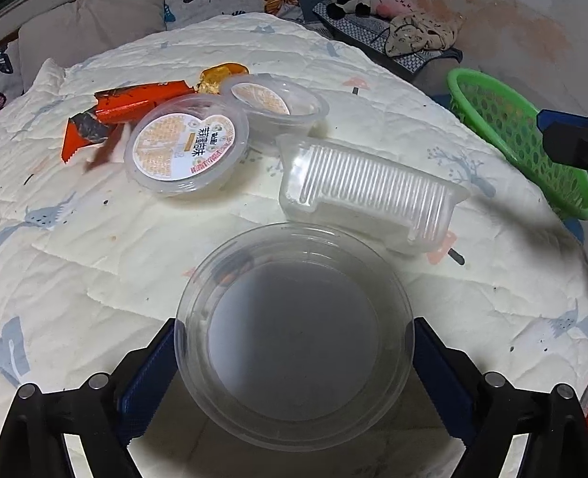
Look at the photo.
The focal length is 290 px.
For this image, is the camera closer to the spot at (86, 162) or not, when compared with the spot at (296, 306)? (Y/N) N.
Find which of the spot at (103, 356) and the spot at (189, 207) lies farther from the camera. Use a full sentence. Given the spot at (103, 356) and the spot at (189, 207), the farther one from the lens is the spot at (189, 207).
How far from the camera would you say the spot at (59, 221) is? Use a full sentence. The depth of the spot at (59, 221) is 14.4 cm.
Say the depth of the spot at (302, 237). Use a full sentence. The depth at the spot at (302, 237) is 13.2 cm.
